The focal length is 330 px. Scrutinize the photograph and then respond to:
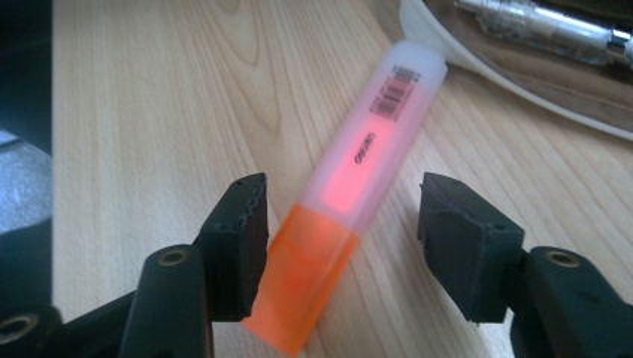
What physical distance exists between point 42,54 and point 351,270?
0.846 feet

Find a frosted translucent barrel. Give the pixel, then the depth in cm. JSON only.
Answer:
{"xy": [351, 196], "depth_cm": 10.4}

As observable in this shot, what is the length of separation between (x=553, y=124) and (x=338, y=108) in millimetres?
82

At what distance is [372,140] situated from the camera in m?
0.111

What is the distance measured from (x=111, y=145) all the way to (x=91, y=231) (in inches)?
1.55

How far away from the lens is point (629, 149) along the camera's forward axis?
114mm

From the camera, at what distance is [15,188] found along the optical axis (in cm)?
98.0

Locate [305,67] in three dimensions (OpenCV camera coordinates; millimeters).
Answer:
(-5, -50, 147)

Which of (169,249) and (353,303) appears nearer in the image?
(169,249)

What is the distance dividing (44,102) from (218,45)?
0.627ft

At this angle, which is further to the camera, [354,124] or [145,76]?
[145,76]

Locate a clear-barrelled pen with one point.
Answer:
(539, 23)

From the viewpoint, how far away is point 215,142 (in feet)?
0.449

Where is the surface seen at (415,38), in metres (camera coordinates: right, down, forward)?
(0.041, -0.058, 0.133)

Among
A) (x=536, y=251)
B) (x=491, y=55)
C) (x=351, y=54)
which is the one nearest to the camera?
(x=536, y=251)

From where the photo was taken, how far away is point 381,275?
10.8 cm

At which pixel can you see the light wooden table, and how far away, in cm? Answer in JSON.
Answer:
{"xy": [151, 97], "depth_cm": 15.1}

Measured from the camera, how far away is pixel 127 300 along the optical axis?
0.209 feet

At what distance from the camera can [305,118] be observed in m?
0.136

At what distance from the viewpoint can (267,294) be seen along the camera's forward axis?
0.316 ft
